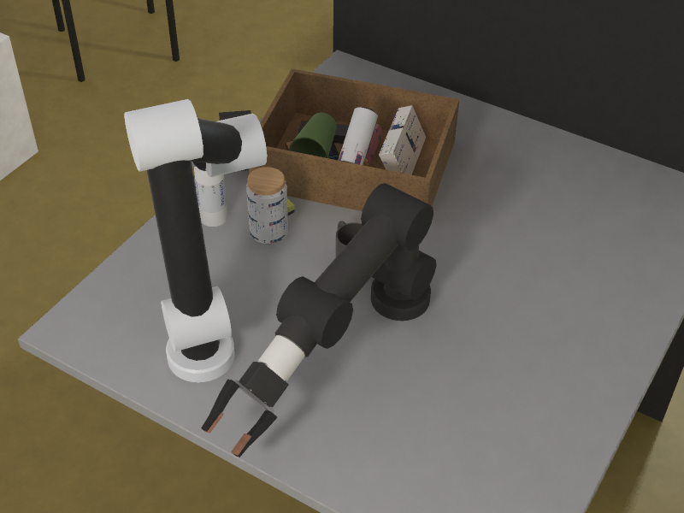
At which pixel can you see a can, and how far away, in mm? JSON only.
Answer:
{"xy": [358, 135], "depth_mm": 2190}

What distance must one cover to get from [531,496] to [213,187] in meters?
0.887

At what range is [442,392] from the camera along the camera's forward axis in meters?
1.888

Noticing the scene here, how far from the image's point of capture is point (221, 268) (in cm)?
210.5

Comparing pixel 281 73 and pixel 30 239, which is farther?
pixel 281 73

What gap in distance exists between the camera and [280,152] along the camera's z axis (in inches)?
85.99

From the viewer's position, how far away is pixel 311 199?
7.391 feet

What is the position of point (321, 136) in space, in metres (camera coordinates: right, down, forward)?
(-0.044, -0.261, 2.237)

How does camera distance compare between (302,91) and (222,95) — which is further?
(222,95)

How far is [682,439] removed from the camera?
9.308ft

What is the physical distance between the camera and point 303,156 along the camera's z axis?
2175 mm

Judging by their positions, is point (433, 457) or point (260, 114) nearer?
point (433, 457)

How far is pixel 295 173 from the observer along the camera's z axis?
2214 millimetres

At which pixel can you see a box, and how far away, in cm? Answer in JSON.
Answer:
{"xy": [403, 142], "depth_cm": 227.3}

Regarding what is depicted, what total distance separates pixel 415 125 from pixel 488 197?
9.54 inches

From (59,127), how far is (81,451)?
1457 mm

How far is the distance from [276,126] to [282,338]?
766 mm

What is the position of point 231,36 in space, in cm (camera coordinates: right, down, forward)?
(-45.5, -90.6, 423.3)

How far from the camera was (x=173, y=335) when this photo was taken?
1806 mm
